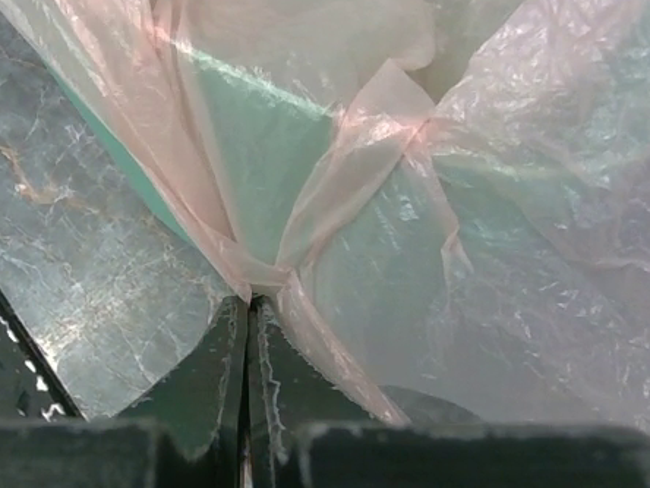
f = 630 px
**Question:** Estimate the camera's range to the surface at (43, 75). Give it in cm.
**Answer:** 38.5 cm

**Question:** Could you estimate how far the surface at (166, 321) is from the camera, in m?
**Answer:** 0.350 m

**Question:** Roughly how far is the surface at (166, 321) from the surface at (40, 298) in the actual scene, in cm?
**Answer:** 7.4 cm

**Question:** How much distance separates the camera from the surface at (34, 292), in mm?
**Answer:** 347 mm

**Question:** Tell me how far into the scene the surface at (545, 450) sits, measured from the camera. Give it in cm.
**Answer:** 3.4 cm

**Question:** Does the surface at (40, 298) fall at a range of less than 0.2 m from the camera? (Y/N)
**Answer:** N

